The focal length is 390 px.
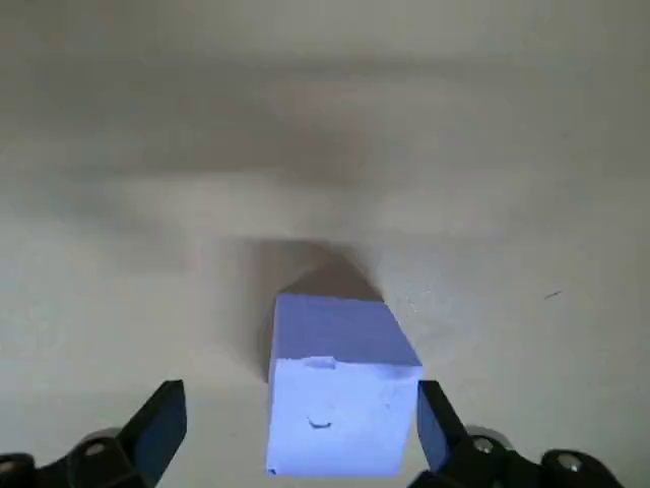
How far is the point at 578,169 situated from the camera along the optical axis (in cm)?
20.3

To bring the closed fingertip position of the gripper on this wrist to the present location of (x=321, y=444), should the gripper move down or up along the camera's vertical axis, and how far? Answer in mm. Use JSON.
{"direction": "down", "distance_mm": 26}

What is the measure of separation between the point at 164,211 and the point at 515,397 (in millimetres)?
233

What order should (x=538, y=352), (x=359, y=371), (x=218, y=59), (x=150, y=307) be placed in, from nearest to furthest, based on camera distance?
(x=359, y=371)
(x=218, y=59)
(x=150, y=307)
(x=538, y=352)

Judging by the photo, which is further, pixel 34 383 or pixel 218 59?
pixel 34 383

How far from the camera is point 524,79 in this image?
0.19 metres

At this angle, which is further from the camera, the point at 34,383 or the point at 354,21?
the point at 34,383

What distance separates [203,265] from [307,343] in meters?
0.07

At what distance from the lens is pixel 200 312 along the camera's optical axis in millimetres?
206

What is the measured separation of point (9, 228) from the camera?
182mm

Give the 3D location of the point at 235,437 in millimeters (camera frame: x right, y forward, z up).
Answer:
(-54, 232, -114)

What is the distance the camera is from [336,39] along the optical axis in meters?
0.17

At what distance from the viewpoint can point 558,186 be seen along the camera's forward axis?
0.672ft

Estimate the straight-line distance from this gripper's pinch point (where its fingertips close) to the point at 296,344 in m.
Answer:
0.02

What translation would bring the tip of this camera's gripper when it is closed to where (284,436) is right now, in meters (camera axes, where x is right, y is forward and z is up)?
(-0.008, 0.000, -0.021)

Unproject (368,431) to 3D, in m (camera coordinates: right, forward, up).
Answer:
(0.017, 0.158, -0.075)

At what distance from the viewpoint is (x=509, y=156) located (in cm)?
19.7

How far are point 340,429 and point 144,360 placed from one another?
11.7 centimetres

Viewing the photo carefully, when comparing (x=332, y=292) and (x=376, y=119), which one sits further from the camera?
(x=332, y=292)

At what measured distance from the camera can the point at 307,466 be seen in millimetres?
161

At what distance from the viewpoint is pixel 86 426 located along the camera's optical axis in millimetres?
220

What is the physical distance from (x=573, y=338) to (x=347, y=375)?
165mm

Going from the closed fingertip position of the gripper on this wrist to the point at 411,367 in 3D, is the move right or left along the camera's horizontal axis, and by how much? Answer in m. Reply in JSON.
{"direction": "right", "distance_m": 0.042}

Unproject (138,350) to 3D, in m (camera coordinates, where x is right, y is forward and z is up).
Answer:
(-0.100, 0.208, -0.056)

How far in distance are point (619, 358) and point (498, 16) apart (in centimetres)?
21.5

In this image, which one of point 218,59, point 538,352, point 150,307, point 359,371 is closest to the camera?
point 359,371

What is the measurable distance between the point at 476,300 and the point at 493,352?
0.124ft
